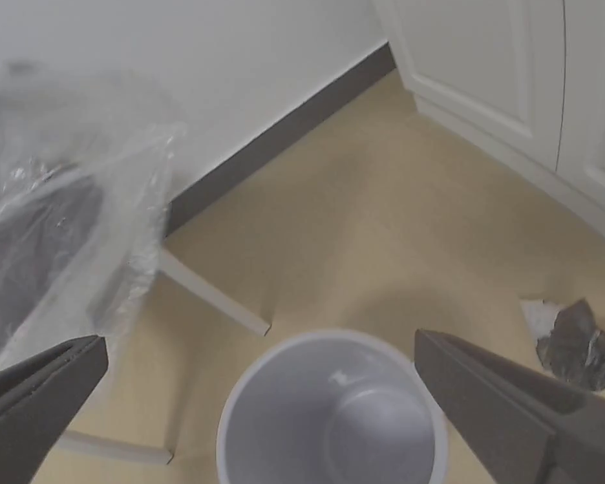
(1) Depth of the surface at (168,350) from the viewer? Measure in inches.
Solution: 29 inches.
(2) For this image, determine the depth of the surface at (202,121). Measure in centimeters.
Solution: Around 77 centimeters.
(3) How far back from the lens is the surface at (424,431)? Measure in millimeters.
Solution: I'd estimate 458 millimeters.
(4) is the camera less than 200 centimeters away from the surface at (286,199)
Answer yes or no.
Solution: Yes
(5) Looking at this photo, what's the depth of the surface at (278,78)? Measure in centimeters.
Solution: It's 78 centimeters away.
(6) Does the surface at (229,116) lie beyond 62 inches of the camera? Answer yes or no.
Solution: No
